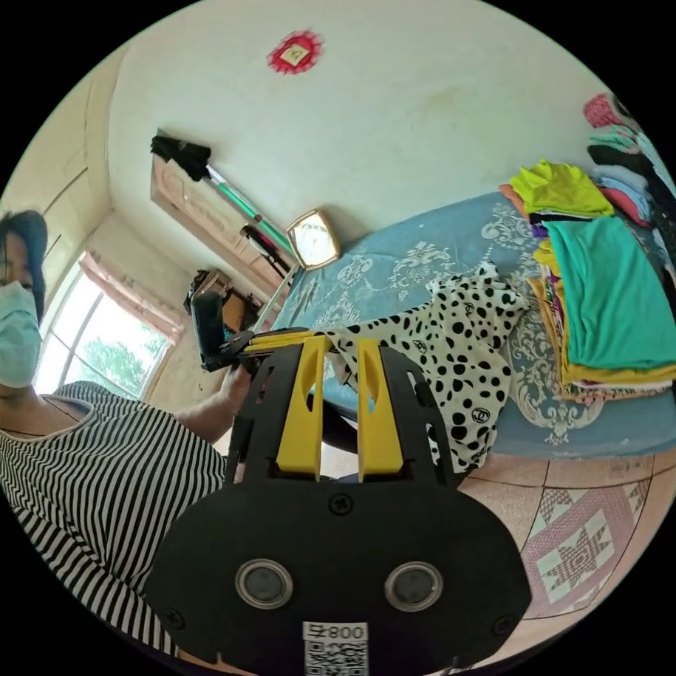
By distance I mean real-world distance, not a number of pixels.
**Question:** distance between the spot at pixel <173, 400> and the spot at pixel <445, 250>?
**Answer:** 148 inches

**Question:** Am I right that the spot at pixel <165, 362> is closer to the camera than the spot at pixel <344, 284>, or not?
**Answer:** No

**Question:** between the spot at pixel <233, 327> and the spot at pixel <445, 250> which is further from camera
**Answer:** The spot at pixel <233, 327>

